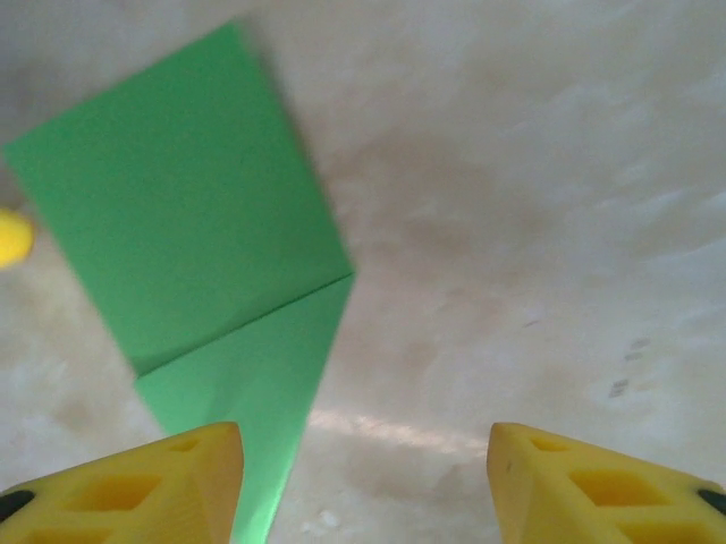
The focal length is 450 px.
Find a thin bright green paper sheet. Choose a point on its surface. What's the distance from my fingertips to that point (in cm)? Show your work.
Where the fingertips would meet: pixel (366, 445), depth ≈ 9.3 cm
Thin bright green paper sheet: pixel (172, 186), depth ≈ 16.6 cm
Ahead = object depth - fingertip depth = 16.6 - 9.3 = 7.3 cm
Right of the fingertips ≈ -7.2 cm
Down from the fingertips ≈ -6.9 cm
Straight-line distance = sqrt(ahead^2 + right^2 + down^2) = sqrt(7.3^2 + (-7.2)^2 + (-6.9)^2) = 12.4 cm
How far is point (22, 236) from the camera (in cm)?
17.8
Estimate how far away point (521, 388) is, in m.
0.150
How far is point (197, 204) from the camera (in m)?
0.166
